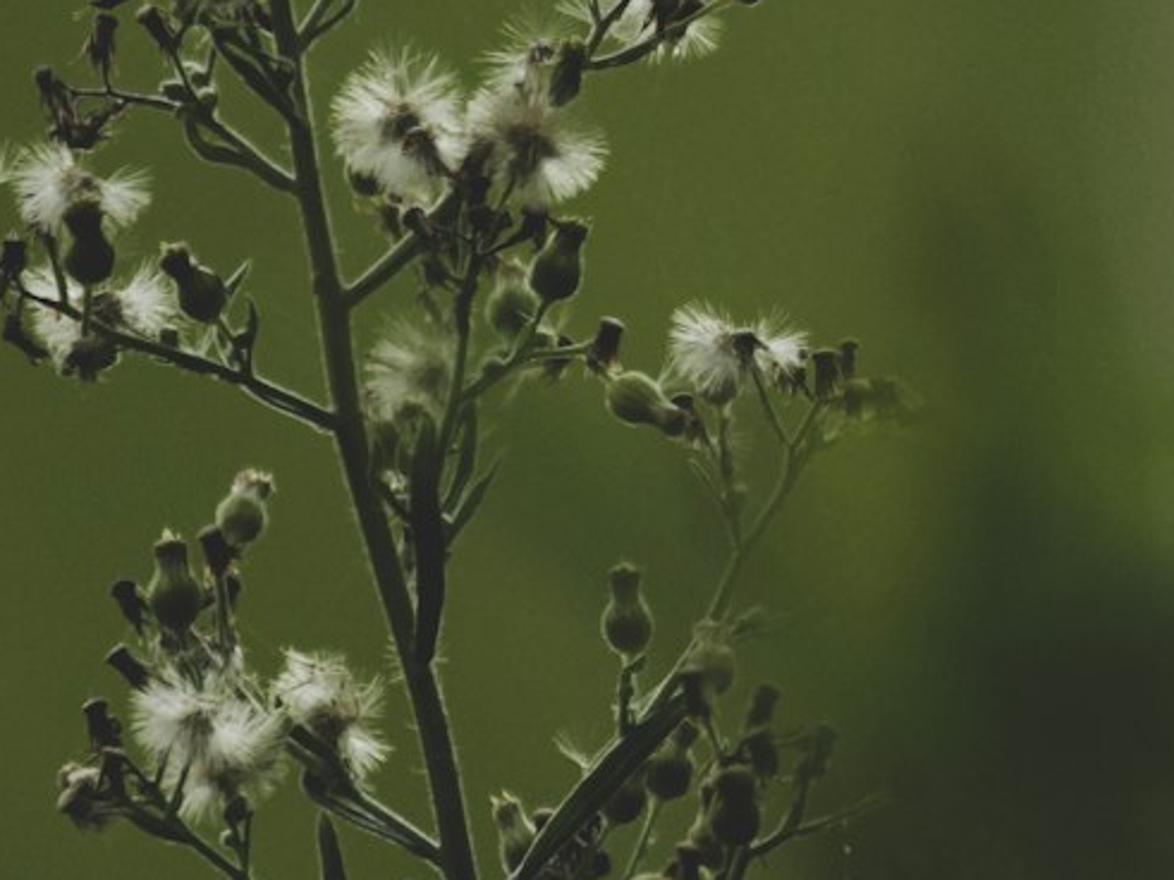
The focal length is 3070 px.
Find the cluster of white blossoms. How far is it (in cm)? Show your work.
Location: (462, 130)
Opposite edges: (331, 120), (603, 144)
Size in the image = sqrt((603 - 331)^2 + (144 - 120)^2) = 273 px
Real size: about 2.3 cm
Distance = focal length * real size / size in the image = 3070 * 2.3 / 273 = 25.9 cm
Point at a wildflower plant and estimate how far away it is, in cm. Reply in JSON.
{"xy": [362, 740], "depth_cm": 26.0}
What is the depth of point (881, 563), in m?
0.36
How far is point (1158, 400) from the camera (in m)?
0.37
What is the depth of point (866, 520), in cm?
36.6
